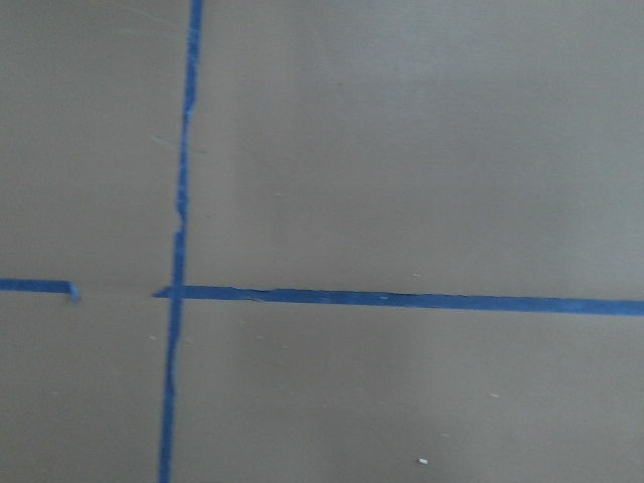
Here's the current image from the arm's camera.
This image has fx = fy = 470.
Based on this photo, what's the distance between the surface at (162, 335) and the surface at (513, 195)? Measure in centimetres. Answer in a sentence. I'd say 27.3 cm.
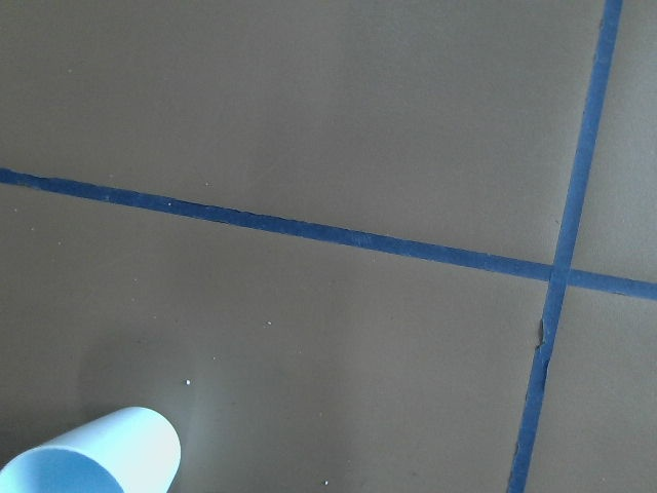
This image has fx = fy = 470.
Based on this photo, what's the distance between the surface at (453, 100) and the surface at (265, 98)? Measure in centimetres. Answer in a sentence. I'd say 11.5 cm.
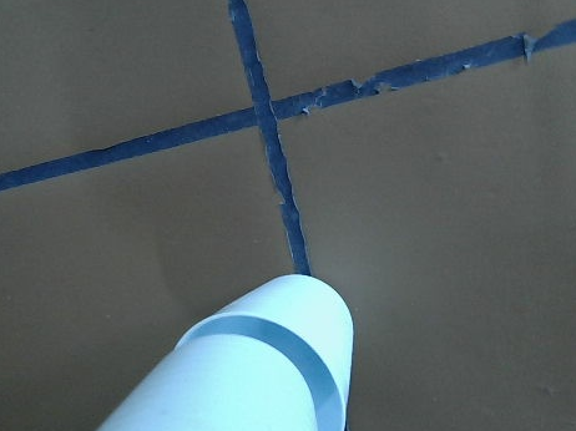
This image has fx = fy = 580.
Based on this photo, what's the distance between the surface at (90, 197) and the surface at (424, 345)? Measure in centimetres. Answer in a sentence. I'd say 20.4 cm.
